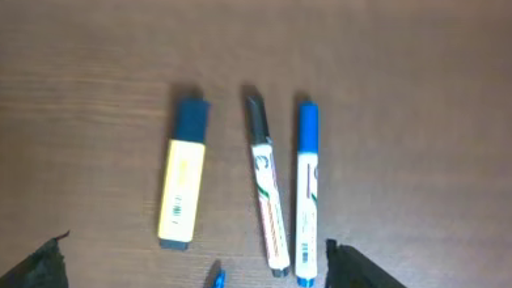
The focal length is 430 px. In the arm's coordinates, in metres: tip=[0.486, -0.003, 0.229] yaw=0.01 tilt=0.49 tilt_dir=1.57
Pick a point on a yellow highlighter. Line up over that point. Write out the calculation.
Yellow highlighter: pixel (186, 148)
Where the gripper would land: (198, 174)
Gap right in the image ~ -0.010 m
Gap up in the image ~ 0.019 m
Image right, in the arm's axes = (cos(yaw), sin(yaw)) = (cos(0.01), sin(0.01)) = (1.000, 0.010)
Image up, in the arm's axes = (-sin(yaw), cos(yaw)) = (-0.010, 1.000)
Move = gap right * image right + gap up * image up = -0.010 * (1.000, 0.010) + 0.019 * (-0.010, 1.000) = (-0.010, 0.019) m
New position = tip + move = (0.486, -0.003) + (-0.010, 0.019) = (0.476, 0.016) m
Distance to move = sqrt((-0.010)**2 + 0.019**2) = 0.021 m
Lined up already (within 0.02 m)? 0.021 >= 0.02, so no
